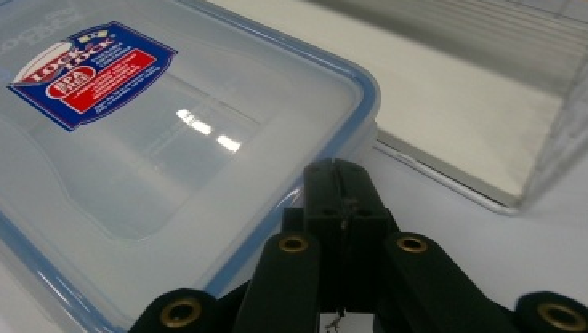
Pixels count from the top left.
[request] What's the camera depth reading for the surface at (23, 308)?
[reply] That's 15.2 centimeters.
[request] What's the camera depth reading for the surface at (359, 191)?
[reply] That's 9.0 centimeters.
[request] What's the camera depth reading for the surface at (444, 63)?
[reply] That's 21.5 centimeters.
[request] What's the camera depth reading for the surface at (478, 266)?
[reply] That's 15.5 centimeters.
